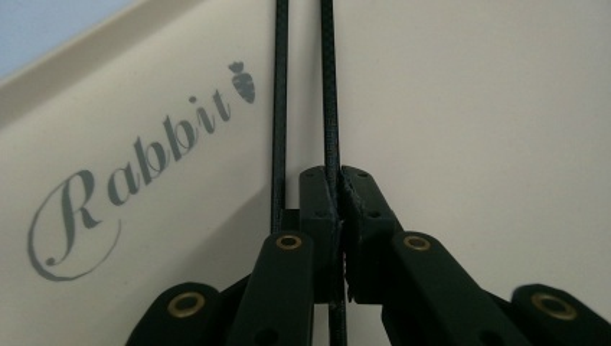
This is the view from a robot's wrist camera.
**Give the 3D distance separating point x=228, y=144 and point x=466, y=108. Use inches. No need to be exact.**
4 in.

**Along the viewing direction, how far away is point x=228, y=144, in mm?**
127 mm.

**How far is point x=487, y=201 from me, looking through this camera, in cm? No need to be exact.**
13 cm.

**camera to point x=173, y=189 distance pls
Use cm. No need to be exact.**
12 cm.

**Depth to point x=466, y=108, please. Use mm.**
144 mm.

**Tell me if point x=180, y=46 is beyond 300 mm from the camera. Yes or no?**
No.

